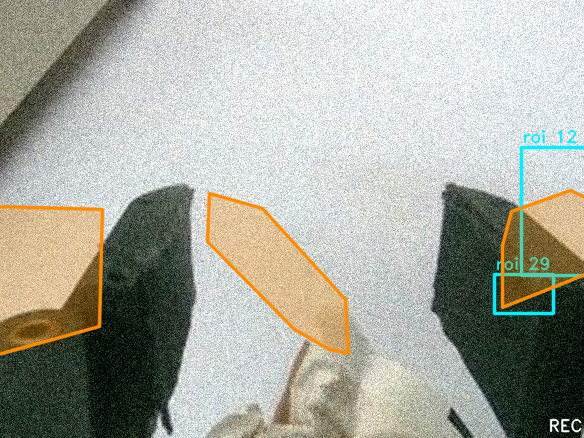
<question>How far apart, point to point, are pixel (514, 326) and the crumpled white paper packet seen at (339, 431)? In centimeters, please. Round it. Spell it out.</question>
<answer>six centimetres</answer>
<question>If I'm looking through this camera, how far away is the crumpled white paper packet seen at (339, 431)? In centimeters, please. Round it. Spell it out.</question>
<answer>twelve centimetres</answer>
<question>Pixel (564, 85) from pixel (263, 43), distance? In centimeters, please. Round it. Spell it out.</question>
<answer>eleven centimetres</answer>
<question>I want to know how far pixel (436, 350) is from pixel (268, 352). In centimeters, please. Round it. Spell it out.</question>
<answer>four centimetres</answer>
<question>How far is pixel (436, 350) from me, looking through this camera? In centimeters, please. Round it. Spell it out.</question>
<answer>fifteen centimetres</answer>
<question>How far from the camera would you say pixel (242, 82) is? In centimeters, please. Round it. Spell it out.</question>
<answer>twenty-two centimetres</answer>
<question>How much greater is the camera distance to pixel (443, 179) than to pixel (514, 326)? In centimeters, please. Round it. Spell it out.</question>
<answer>ten centimetres</answer>
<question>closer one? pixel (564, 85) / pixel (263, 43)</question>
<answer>pixel (564, 85)</answer>
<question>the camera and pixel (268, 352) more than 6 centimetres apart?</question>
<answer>yep</answer>
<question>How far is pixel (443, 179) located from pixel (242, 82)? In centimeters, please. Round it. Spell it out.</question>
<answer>nine centimetres</answer>
